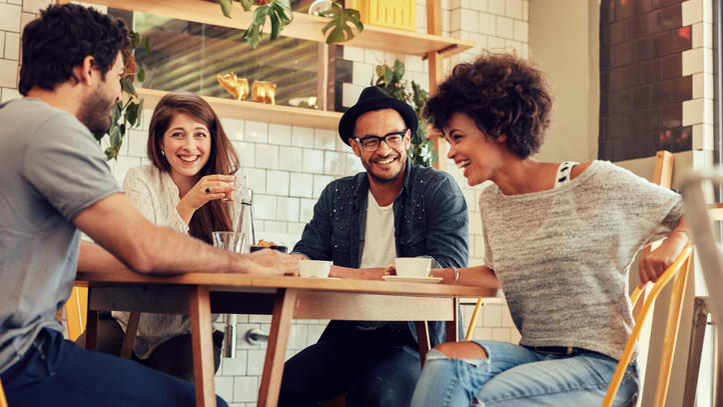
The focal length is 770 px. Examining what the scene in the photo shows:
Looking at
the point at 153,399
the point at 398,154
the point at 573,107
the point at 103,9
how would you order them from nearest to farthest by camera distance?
the point at 153,399 < the point at 398,154 < the point at 103,9 < the point at 573,107

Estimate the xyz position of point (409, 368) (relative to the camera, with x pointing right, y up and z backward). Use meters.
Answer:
(0.14, -0.48, -2.25)

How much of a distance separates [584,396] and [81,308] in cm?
235

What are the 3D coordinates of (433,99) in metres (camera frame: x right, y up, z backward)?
(0.19, 0.27, -2.03)

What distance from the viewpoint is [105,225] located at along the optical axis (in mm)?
1548

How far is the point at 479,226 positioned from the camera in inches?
194

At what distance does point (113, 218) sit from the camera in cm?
155

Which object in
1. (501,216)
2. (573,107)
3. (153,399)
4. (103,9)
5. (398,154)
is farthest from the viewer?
(573,107)

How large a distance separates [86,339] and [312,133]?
2279mm

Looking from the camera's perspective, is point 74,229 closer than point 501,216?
Yes

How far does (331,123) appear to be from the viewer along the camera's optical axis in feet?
14.2

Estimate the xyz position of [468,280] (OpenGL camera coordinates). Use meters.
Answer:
(0.29, -0.21, -2.07)

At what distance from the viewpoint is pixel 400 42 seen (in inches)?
172

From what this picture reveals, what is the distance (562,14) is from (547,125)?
3.08m

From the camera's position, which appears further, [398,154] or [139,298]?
[398,154]

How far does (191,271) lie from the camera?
1632 mm

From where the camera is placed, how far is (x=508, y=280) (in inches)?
74.1

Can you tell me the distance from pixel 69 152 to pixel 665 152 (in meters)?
3.17

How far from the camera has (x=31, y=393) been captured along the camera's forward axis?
1510mm

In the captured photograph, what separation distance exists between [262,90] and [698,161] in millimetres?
2265

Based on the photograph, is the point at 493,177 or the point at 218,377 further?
the point at 218,377

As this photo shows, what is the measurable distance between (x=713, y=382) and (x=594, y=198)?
7.07 ft

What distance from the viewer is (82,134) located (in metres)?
1.58
